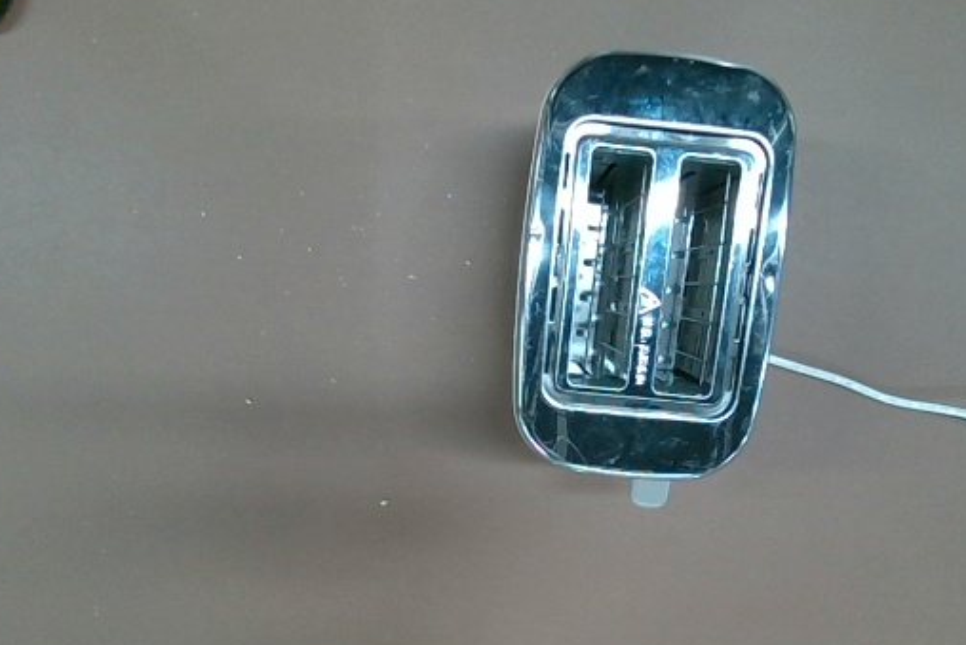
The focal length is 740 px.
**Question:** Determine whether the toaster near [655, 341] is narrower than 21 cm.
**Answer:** yes

